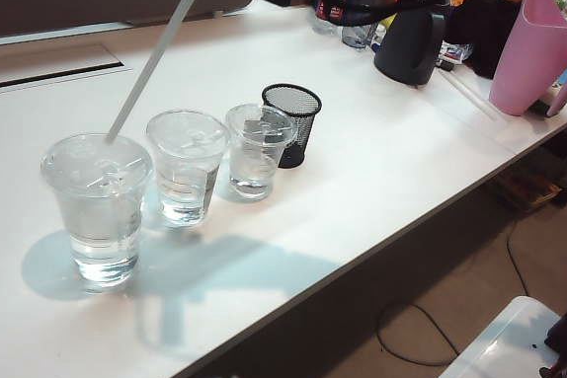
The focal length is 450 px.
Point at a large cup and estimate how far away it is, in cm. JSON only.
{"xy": [96, 177], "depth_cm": 40.5}
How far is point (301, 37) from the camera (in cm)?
110.3
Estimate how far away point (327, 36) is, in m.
1.143
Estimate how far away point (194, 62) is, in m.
0.900
